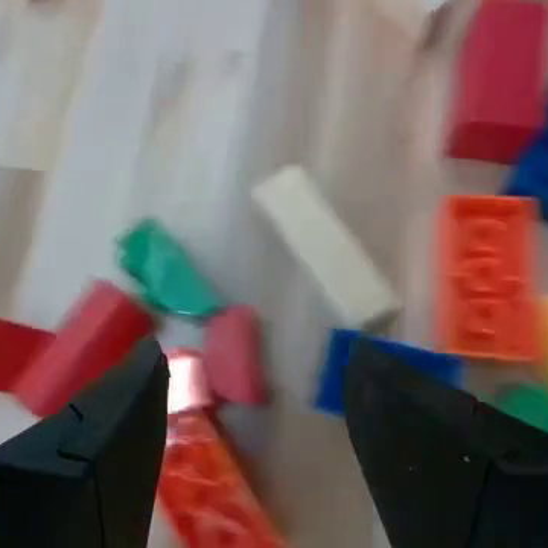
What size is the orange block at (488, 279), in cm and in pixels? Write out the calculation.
Physical size ≈ 6.3 cm
Edges: (488, 197), (488, 358)
Size in pixels = 358 - 197 = 161 px
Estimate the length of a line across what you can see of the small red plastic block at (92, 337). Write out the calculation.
Physical size ≈ 5.8 cm
Edges: (25, 405), (130, 300)
Size in pixels = √((130 - 25)² + (405 - 300)²) = 148 px
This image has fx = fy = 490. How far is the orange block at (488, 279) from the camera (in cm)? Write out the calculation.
Depth = focal length × physical size / size in pixels = 490 × 6.3 / 161 = 19.2 cm
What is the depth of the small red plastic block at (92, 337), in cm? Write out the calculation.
Depth = focal length × physical size / size in pixels = 490 × 5.8 / 148 = 19.2 cm
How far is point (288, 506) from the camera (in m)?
0.196
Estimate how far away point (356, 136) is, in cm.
23.1
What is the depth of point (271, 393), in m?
0.207
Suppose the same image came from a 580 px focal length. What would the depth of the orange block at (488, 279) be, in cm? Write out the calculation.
Depth = focal length × physical size / size in pixels = 580 × 6.3 / 161 = 22.7 cm
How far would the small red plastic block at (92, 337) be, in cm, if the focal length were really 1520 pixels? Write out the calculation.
Depth = focal length × physical size / size in pixels = 1520 × 5.8 / 148 = 59.6 cm
